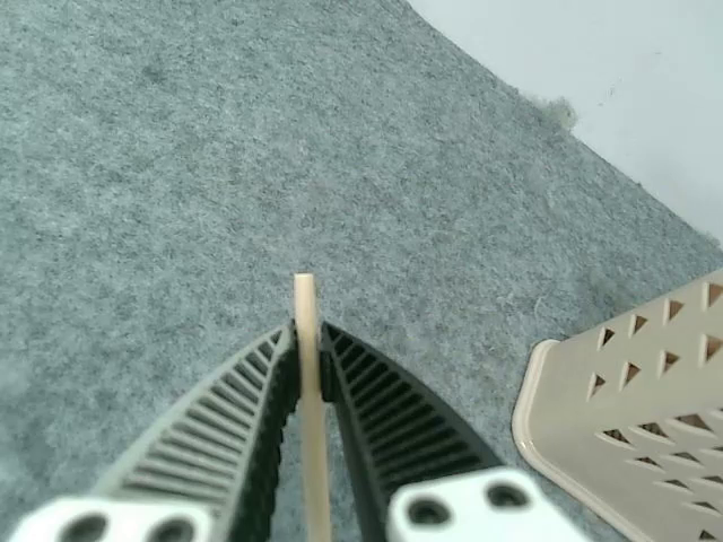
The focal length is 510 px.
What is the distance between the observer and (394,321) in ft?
0.784

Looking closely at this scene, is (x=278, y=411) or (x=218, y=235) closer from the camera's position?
(x=278, y=411)

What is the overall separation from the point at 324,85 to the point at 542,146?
6.58 inches

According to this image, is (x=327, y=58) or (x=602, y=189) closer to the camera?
(x=327, y=58)

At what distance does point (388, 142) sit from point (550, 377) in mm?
154

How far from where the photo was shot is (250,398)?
3.98 inches

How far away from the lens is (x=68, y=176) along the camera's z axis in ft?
0.659

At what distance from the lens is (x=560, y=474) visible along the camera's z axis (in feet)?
0.776

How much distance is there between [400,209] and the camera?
0.900 ft

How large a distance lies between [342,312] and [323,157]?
87 mm

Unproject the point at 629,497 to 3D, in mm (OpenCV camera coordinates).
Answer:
(113, 96, 216)

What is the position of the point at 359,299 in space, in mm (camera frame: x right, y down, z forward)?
(-1, 13, 236)

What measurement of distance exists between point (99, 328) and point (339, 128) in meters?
0.162

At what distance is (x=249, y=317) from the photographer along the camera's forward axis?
0.207 m

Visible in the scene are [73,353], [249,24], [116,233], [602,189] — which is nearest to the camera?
[73,353]

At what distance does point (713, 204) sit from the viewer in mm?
392

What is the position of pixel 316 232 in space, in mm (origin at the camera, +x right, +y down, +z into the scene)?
(-21, -19, 242)

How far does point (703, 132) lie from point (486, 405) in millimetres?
268

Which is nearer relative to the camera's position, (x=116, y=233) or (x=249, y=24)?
(x=116, y=233)

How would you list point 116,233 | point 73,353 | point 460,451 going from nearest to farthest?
point 460,451
point 73,353
point 116,233

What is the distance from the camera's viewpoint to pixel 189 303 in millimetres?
199

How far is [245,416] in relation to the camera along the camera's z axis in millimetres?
95

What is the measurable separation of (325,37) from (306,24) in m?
0.014
